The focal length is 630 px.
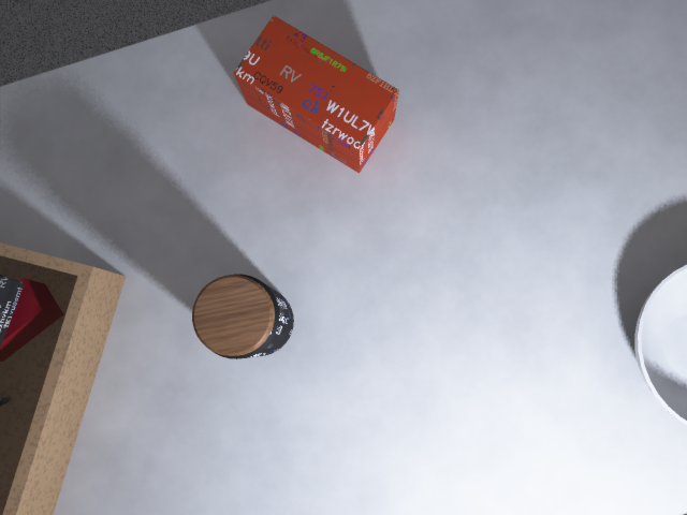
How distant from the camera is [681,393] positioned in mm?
567

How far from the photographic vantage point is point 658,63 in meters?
0.621

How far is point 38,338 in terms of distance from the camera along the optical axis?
59.3 centimetres

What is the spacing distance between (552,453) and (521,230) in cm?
20.8

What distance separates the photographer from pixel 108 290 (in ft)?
1.875

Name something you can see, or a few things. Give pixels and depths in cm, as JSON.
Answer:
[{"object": "jar", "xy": [242, 318], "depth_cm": 45.7}, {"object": "box", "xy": [317, 93], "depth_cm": 54.5}]

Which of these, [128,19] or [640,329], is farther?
[128,19]

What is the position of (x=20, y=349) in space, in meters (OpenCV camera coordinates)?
(-0.304, 0.086, 0.592)

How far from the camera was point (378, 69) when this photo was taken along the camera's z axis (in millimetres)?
626

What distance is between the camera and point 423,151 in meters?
0.613

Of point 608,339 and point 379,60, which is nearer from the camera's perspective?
point 608,339

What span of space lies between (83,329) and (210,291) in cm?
15.4

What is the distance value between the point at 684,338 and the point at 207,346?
431mm

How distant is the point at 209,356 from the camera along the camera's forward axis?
1.937 feet

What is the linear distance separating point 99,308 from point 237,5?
37.15 inches

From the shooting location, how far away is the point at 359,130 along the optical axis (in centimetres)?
54.0

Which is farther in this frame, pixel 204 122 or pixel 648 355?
pixel 204 122

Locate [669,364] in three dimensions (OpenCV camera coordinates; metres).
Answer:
(0.299, 0.098, 0.577)
